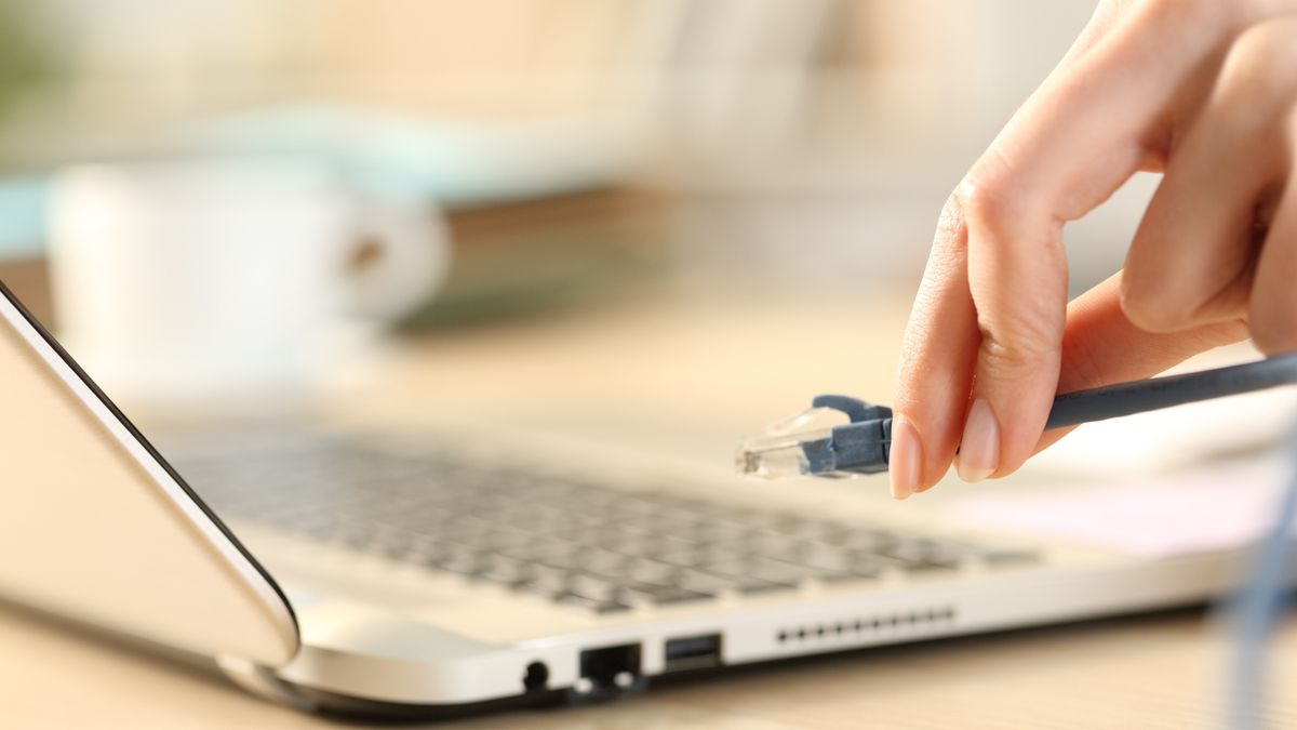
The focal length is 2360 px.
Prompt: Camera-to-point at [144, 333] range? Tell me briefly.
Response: Around 704 millimeters.

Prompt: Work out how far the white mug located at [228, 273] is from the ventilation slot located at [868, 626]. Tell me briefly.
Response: Best guess: 385 millimeters.

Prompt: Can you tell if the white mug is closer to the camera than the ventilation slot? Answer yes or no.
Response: no

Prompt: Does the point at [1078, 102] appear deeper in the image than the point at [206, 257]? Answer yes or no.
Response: no

